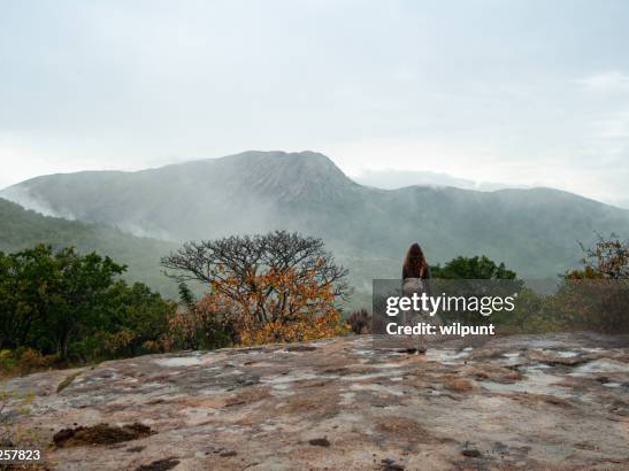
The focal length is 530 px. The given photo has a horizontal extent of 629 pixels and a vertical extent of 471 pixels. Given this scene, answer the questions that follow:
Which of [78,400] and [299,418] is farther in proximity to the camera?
[78,400]

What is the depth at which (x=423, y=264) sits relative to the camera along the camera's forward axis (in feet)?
36.4

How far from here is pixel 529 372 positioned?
370 inches

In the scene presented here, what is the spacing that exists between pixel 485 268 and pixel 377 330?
24.4m

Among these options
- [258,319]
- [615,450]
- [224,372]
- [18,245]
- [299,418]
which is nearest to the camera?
[615,450]

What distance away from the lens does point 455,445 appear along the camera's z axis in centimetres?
574

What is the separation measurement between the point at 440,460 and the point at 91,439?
13.5 feet

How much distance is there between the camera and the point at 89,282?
25456 mm

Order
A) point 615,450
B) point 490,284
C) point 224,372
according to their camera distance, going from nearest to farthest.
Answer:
point 615,450 < point 224,372 < point 490,284

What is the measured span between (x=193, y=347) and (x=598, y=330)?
17.6 metres

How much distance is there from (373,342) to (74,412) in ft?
23.7

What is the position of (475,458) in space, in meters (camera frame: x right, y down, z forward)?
(1.63, 2.26, 5.36)

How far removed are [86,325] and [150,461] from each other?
22725mm

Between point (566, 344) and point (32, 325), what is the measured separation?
23382 millimetres

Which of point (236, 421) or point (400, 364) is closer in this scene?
point (236, 421)

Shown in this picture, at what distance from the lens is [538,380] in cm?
884

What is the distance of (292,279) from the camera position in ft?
70.1

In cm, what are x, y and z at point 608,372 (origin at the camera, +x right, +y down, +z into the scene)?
(507, 237, 916)

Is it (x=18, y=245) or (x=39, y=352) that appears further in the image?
(x=18, y=245)

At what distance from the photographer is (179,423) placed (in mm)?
7072

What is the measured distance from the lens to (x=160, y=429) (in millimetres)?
6828

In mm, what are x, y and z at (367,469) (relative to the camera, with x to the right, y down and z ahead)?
(512, 2266, 5126)

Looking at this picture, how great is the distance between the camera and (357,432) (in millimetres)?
6102
